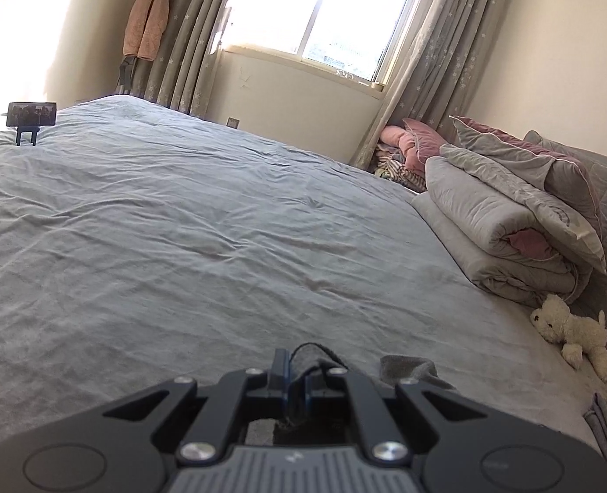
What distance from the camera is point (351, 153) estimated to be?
8.062 feet

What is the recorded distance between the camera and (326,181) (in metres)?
1.100

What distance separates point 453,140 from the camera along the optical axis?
231.1 centimetres

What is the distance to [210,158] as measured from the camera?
92.4 cm

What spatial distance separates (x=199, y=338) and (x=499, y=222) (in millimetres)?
766

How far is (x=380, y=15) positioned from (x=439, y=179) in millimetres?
1922

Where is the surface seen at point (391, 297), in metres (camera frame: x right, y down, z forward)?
(0.157, 0.089, 0.564)

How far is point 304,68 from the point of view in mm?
2199

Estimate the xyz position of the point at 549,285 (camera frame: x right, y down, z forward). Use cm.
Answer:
(74.1, 9.6, 77.8)

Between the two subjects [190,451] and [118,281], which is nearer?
[190,451]

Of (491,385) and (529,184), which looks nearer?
(491,385)

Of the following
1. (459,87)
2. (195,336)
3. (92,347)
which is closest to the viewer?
(92,347)

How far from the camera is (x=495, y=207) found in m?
0.809

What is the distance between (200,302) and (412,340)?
12.57 inches

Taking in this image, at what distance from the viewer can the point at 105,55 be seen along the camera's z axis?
173.9 centimetres

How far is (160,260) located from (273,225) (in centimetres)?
26.8

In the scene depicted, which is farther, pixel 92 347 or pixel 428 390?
pixel 92 347

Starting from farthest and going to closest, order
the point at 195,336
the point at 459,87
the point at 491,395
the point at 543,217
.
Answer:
the point at 459,87
the point at 543,217
the point at 491,395
the point at 195,336

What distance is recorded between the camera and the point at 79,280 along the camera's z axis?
0.333 metres

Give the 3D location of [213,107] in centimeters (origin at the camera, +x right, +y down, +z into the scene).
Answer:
(-68.1, -109.1, 231.3)

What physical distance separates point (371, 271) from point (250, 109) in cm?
209.6

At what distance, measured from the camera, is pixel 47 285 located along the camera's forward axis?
0.991 feet

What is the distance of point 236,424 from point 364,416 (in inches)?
1.27
